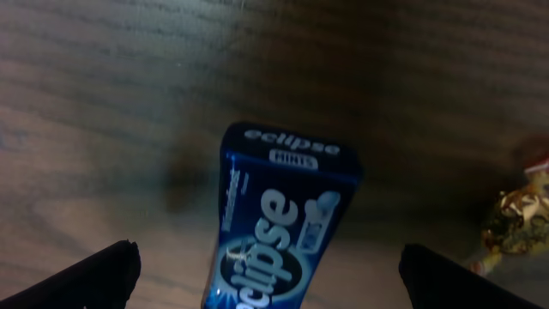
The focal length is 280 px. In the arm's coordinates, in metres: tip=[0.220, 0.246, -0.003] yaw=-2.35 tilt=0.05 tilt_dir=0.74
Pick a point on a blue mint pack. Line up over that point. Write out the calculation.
Blue mint pack: at (283, 232)
Where the gripper would land: (273, 243)
Error right in the image ≈ 0.003 m
Error up in the image ≈ 0.017 m
Image right, in the arm's axes = (cos(yaw), sin(yaw)) = (cos(-2.35), sin(-2.35)) = (-0.703, -0.711)
Image up, in the arm's axes = (-sin(yaw), cos(yaw)) = (0.711, -0.703)
Move = error right × image right + error up × image up = 0.003 × (-0.703, -0.711) + 0.017 × (0.711, -0.703) = (0.010, -0.014) m
Target = tip + move = (0.220, 0.246) + (0.010, -0.014) = (0.230, 0.232) m
Distance to move = √(0.010² + (-0.014)²) = 0.017 m
Already lined up (within 0.02 m)? 0.017 < 0.02, so yes
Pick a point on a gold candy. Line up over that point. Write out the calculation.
Gold candy: at (515, 218)
Where the gripper would land: (273, 243)
Error right in the image ≈ 0.074 m
Error up in the image ≈ 0.017 m
Image right, in the arm's axes = (cos(yaw), sin(yaw)) = (cos(-2.35), sin(-2.35)) = (-0.703, -0.711)
Image up, in the arm's axes = (-sin(yaw), cos(yaw)) = (0.711, -0.703)
Move = error right × image right + error up × image up = 0.074 × (-0.703, -0.711) + 0.017 × (0.711, -0.703) = (-0.040, -0.065) m
Target = tip + move = (0.220, 0.246) + (-0.040, -0.065) = (0.180, 0.181) m
Distance to move = √((-0.040)² + (-0.065)²) = 0.076 m
Already lined up (within 0.02 m)? 0.076 ≥ 0.02, so no
